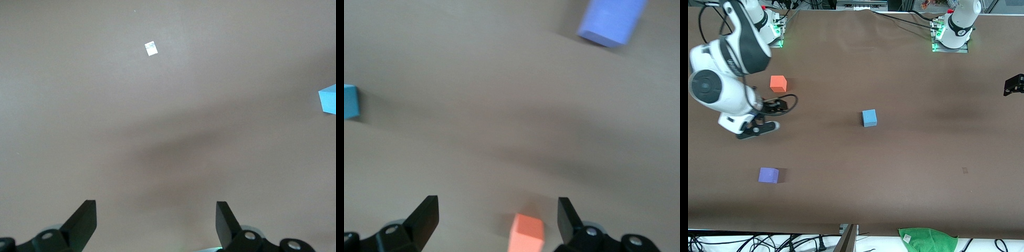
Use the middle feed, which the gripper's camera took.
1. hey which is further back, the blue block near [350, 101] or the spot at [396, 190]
the spot at [396, 190]
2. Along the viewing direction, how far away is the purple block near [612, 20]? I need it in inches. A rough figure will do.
~11 in
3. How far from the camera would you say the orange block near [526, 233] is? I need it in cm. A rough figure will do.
~42 cm
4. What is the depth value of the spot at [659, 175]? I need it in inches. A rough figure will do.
~16 in
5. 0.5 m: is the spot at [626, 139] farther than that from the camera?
no
